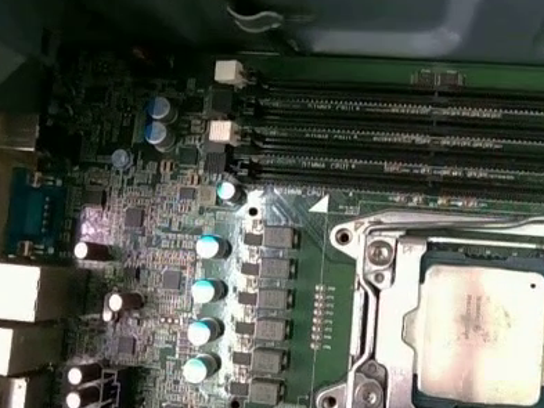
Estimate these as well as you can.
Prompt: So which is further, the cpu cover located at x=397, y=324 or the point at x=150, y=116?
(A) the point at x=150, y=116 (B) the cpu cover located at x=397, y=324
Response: A

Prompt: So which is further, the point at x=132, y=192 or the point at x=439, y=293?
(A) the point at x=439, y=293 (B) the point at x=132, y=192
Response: B

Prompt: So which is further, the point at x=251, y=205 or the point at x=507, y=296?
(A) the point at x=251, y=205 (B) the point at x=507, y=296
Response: A

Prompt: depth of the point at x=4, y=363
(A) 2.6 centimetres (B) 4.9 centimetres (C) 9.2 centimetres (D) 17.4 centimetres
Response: D

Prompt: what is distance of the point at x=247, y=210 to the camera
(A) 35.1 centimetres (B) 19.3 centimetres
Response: B

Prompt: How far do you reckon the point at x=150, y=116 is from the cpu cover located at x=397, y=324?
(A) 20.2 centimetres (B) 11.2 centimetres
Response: B

